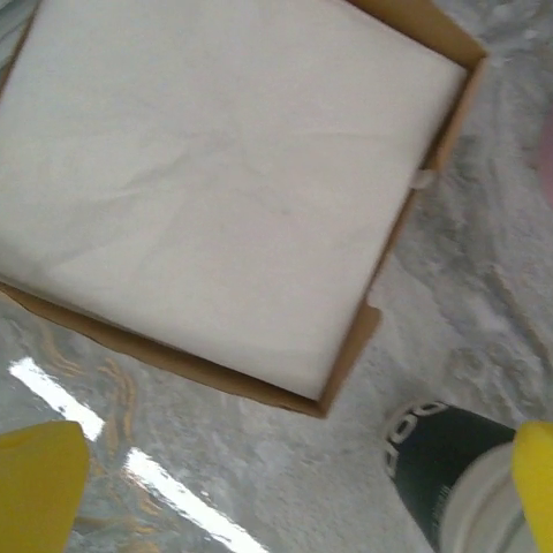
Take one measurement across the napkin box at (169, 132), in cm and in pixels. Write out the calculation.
True size ≈ 21.1 cm
Opposite edges: (13, 67), (401, 229)
Size in the image = √((401 − 13)² + (229 − 67)²) = 420 px
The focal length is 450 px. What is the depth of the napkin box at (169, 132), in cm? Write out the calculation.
Distance from the camera = focal length × true size / size in the image = 450 × 21.1 / 420 = 22.6 cm
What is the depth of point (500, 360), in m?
0.310
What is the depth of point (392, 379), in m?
0.292
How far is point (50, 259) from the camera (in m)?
0.212
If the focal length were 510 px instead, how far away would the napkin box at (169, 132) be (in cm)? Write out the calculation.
Distance from the camera = focal length × true size / size in the image = 510 × 21.1 / 420 = 25.6 cm
